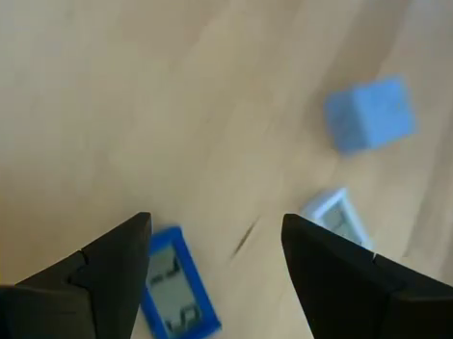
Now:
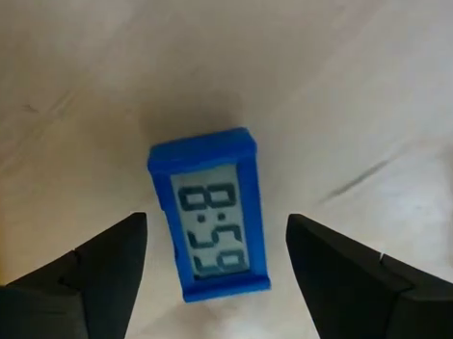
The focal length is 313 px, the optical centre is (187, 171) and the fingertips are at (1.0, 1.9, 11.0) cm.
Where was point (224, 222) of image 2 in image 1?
[176, 287]
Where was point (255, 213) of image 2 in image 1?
[194, 273]
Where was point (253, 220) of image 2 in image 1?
[194, 279]
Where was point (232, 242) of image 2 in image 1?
[186, 300]
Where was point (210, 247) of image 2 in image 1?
[174, 308]
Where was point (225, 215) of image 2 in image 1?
[175, 281]
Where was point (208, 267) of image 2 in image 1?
[177, 326]
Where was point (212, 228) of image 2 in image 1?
[171, 293]
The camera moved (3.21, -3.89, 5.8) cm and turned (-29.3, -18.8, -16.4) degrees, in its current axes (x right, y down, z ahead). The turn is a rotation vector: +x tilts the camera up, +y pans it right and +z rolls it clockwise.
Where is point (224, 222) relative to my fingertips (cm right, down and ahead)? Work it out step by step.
In image 1: (176, 287)
Lens distortion: small
Without the rotation = (176, 287) rotated by (29.3, 18.8, 16.4) degrees = (271, 131)
Shift in y = 131 - 222 = -91 px
Pixels from centre = 131 - 171 = -40 px
Depth = (focal length · move down - pixels from centre · move ahead) / shift = (313 · (-3.89) - (-40) · 5.8) / (-91) = (-1217.57 - (-232)) / (-91) = -985.57 / (-91) = 10.8 cm
Right of the camera = (x - centre x) · depth / focal length = (224 - 187) · 10.8 / 313 = 1.3 cm
Down from the camera = (y - centre y) · depth / focal length = (222 - 171) · 10.8 / 313 = 1.8 cm
Offset = (right, down, depth) - fingertips = (1.3, 1.8, 10.8) - (1.0, 1.9, 11.0) = (0.3, -0.1, -0.2) cm
If I closed now, would that point be between the fingertips? yes
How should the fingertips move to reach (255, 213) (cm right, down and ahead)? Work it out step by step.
In image 1: (194, 273)
Lens distortion: small
Without the rotation = (194, 273) rotated by (29.3, 18.8, 16.4) degrees = (293, 124)
Shift in y = 124 - 213 = -89 px
Pixels from centre = 124 - 171 = -47 px
Depth = (focal length · move down - pixels from centre · move ahead) / shift = (313 · (-3.89) - (-47) · 5.8) / (-89) = (-1217.57 - (-272.6)) / (-89) = -944.97 / (-89) = 10.6 cm
Right of the camera = (x - centre x) · depth / focal length = (255 - 187) · 10.6 / 313 = 2.3 cm
Down from the camera = (y - centre y) · depth / focal length = (213 - 171) · 10.6 / 313 = 1.4 cm
Offset = (right, down, depth) - fingertips = (2.3, 1.4, 10.6) - (1.0, 1.9, 11.0) = (1.3, -0.5, -0.4) cm
If I closed now, would that point be between the fingertips? yes
